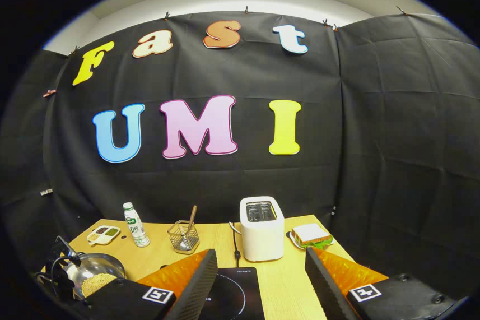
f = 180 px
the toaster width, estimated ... 123mm
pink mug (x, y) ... Pink mug not visible
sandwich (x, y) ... x=312, y=235
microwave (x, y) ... Not visible
